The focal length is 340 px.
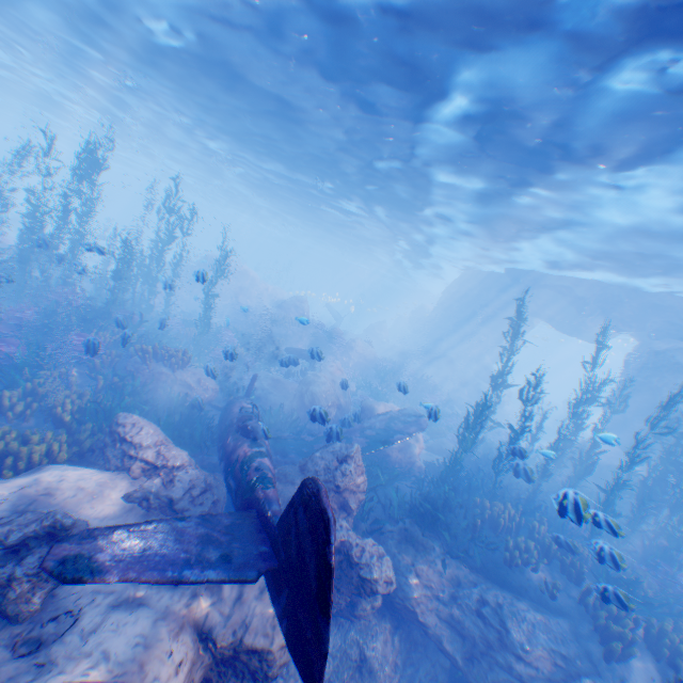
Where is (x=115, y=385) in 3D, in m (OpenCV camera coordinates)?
(-7.40, 1.45, 11.20)

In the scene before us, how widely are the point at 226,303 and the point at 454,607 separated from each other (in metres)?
27.4

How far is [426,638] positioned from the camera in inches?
337

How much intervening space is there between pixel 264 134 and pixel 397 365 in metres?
18.0

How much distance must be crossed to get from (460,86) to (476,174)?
529cm

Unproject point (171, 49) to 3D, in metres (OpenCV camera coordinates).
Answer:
(-7.02, -12.05, 14.09)

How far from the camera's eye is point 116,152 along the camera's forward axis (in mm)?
42250

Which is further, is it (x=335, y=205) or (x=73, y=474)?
(x=335, y=205)

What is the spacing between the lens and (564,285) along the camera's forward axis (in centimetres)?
2367

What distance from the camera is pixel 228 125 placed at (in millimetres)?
19938

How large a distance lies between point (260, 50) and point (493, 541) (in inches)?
690

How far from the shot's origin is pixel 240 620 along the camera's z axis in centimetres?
504

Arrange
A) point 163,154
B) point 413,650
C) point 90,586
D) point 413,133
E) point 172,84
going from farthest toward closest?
point 163,154 → point 172,84 → point 413,133 → point 413,650 → point 90,586

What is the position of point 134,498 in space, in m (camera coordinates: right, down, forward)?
(-4.02, 3.06, 6.64)

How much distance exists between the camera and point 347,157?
715 inches

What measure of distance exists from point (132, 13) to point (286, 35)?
22.1 ft

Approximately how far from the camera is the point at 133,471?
7.07 meters

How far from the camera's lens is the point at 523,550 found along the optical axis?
9.82m

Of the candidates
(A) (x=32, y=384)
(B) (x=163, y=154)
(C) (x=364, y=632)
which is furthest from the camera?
(B) (x=163, y=154)

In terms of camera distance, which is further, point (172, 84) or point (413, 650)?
point (172, 84)

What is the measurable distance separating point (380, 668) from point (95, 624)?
651 centimetres

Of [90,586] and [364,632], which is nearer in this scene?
[90,586]

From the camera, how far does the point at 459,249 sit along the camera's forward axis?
27.8 meters
